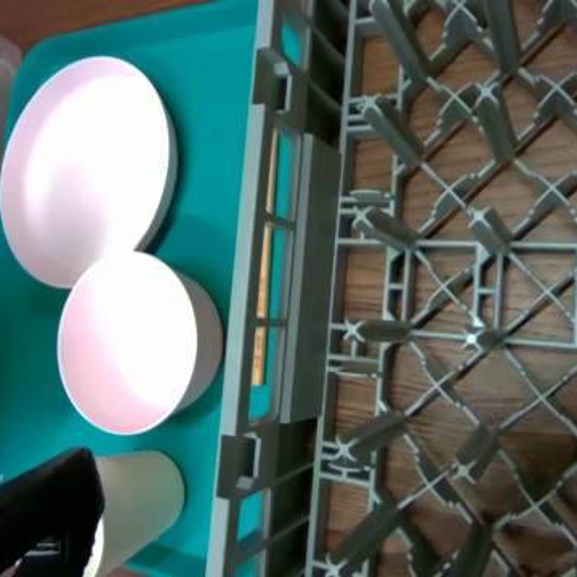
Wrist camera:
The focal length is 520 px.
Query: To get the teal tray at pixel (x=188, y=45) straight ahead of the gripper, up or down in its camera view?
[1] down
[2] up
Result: [2] up
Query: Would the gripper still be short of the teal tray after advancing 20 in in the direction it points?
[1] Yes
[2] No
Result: [2] No
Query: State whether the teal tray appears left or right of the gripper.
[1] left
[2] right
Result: [1] left
